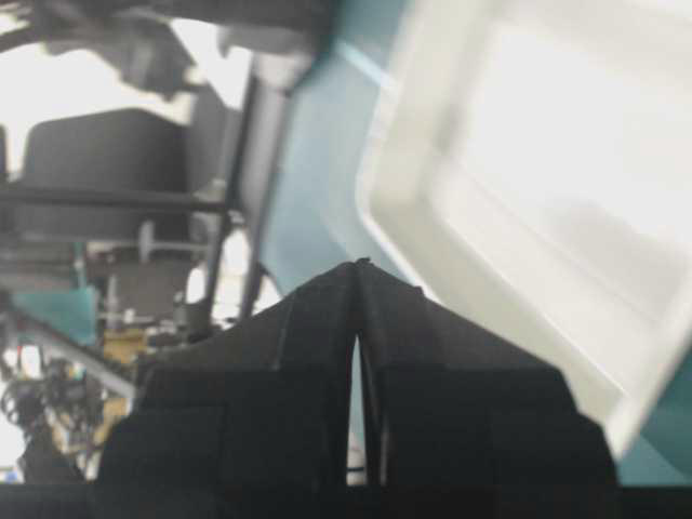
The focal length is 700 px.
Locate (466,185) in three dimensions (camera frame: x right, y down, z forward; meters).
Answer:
(0.078, -0.052, 0.438)

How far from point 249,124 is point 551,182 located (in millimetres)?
545

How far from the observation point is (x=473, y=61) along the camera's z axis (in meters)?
0.438

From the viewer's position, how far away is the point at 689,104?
0.296 m

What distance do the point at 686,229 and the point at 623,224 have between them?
33mm

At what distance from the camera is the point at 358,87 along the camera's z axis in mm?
579

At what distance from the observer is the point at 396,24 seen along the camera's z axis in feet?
1.693

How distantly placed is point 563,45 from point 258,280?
1.724 ft

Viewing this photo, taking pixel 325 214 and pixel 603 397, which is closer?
pixel 603 397

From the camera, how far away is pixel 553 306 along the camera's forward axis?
0.366 metres

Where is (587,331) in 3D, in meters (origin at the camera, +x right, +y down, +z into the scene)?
(0.120, 0.030, 0.344)

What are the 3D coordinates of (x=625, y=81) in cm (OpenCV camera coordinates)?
(13.2, -8.8, 32.7)

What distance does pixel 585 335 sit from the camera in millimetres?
346

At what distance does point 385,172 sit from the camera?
19.18 inches

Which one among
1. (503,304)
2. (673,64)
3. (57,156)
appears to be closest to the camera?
(673,64)

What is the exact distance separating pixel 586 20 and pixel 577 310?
145 mm

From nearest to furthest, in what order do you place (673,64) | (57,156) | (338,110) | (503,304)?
(673,64) < (503,304) < (338,110) < (57,156)

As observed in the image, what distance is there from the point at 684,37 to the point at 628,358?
0.469 ft

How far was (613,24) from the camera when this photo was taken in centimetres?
33.6

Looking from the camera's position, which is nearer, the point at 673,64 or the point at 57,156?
the point at 673,64

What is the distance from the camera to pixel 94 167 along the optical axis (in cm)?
208.5

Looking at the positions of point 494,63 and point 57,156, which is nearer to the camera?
point 494,63

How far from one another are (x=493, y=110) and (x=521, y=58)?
0.112 ft
